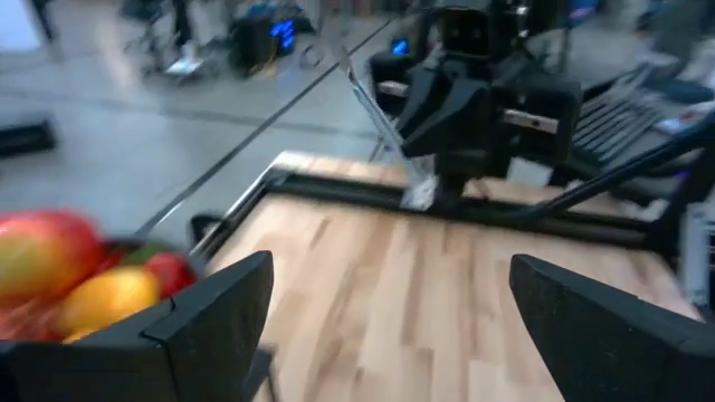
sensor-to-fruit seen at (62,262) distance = 0.2 meters
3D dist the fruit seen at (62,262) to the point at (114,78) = 4.7 meters
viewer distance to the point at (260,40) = 4.1 meters
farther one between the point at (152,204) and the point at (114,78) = the point at (114,78)
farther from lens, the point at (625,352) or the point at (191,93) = the point at (191,93)
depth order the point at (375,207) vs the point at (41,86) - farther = the point at (41,86)
